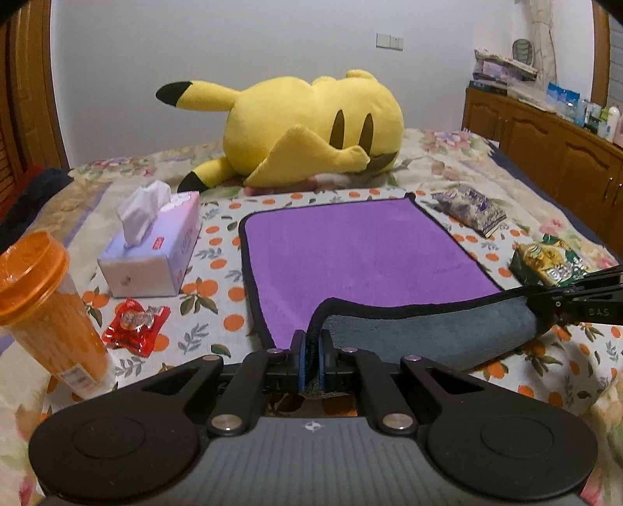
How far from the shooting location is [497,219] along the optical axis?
43.2cm

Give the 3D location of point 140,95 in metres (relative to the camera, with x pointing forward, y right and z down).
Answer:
(1.122, -0.923, -0.926)

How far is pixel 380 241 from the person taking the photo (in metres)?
0.369

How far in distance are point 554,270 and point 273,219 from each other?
0.391 m

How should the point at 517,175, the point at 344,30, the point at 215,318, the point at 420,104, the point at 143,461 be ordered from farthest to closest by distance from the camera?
the point at 420,104
the point at 344,30
the point at 517,175
the point at 215,318
the point at 143,461

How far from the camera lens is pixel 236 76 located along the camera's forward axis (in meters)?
1.212

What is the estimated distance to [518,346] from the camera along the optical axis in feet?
0.767

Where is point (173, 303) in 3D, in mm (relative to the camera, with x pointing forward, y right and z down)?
(276, -147, 35)

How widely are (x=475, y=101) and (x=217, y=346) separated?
77.05 inches

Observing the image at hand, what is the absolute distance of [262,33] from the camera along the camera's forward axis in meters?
1.086

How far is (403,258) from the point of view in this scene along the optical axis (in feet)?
1.119

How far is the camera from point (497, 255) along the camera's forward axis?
0.357 m

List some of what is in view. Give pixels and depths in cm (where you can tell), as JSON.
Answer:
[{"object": "yellow plush toy", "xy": [312, 129]}, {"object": "purple towel", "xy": [351, 249], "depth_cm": 35.2}, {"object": "wooden cabinet", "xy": [565, 156]}, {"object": "tissue box", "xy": [152, 249], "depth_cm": 25.7}, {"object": "red wrapper", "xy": [136, 319], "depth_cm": 23.8}, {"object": "orange cup", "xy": [43, 304]}]

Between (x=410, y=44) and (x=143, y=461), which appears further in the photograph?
(x=410, y=44)

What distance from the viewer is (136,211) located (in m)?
0.238

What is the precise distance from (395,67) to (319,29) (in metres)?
0.483

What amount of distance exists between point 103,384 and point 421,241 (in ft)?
1.304

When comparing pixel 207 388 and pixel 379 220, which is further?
pixel 379 220
